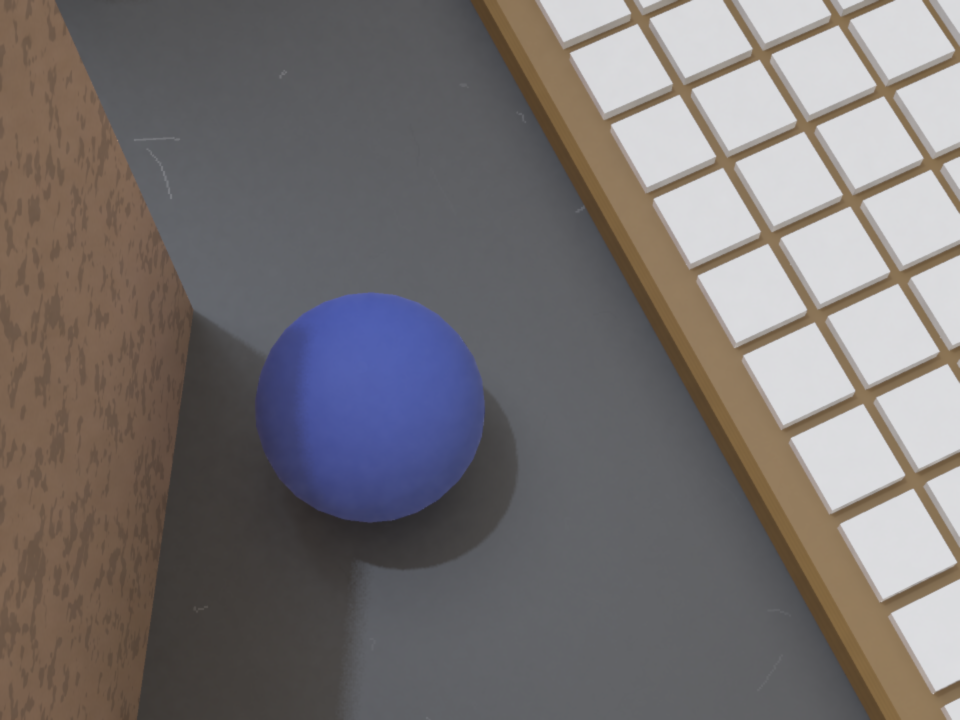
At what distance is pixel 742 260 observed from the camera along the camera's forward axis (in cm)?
34.4

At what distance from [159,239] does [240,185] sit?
4.8 cm

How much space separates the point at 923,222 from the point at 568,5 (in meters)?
0.088

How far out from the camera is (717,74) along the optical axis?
0.363 meters

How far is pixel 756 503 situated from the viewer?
33.7cm

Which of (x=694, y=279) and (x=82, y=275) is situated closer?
(x=82, y=275)

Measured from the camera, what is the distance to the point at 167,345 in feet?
1.109

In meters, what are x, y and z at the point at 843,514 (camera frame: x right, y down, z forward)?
(0.070, 0.030, 0.328)

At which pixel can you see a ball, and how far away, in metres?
[370, 407], 0.307 metres

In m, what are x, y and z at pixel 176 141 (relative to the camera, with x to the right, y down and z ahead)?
(-0.066, -0.048, 0.375)

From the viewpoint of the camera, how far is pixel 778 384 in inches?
13.18

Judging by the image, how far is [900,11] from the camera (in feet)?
1.195

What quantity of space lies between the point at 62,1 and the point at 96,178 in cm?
12.5

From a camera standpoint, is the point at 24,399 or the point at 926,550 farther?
the point at 926,550

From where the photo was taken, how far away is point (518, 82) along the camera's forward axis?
0.374 metres

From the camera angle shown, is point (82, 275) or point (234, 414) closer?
point (82, 275)

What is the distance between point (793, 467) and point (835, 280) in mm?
40

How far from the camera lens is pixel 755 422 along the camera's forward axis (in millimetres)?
335
